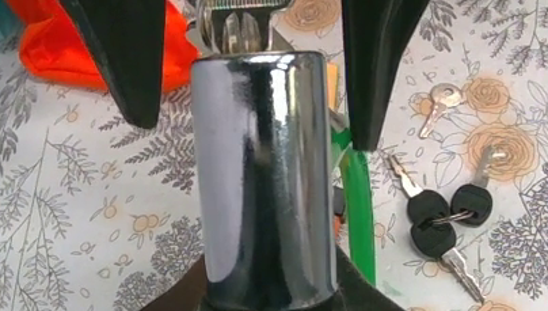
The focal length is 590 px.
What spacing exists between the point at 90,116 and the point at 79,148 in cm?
2.7

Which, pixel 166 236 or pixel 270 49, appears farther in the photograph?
pixel 166 236

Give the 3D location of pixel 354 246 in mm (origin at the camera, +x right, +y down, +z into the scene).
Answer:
(31, 35, 223)

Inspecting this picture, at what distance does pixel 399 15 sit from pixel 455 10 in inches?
10.73

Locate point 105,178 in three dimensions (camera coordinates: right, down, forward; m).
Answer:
(-0.112, 0.015, 0.389)

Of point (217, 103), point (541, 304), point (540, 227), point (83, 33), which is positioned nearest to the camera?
point (217, 103)

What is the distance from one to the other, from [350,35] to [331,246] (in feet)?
0.21

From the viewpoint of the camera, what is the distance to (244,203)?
3.44 inches

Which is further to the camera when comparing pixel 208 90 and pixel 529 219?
pixel 529 219

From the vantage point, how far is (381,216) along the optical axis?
1.111 feet

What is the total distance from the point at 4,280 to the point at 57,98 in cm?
13.9

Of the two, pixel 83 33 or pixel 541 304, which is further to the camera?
pixel 541 304

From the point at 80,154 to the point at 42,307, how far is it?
4.20 inches

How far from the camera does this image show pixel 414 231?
0.32m

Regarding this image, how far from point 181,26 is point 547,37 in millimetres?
254

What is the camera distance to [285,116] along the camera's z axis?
85 millimetres

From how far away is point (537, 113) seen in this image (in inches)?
13.93

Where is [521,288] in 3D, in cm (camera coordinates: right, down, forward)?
(13.1, 7.0, 30.2)

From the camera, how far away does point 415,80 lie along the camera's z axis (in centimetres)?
38.2

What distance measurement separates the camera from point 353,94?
0.15 m

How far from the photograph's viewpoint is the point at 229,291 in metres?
0.09

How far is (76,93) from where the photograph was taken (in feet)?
1.42

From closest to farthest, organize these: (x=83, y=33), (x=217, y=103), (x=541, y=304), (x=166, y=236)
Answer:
1. (x=217, y=103)
2. (x=83, y=33)
3. (x=541, y=304)
4. (x=166, y=236)
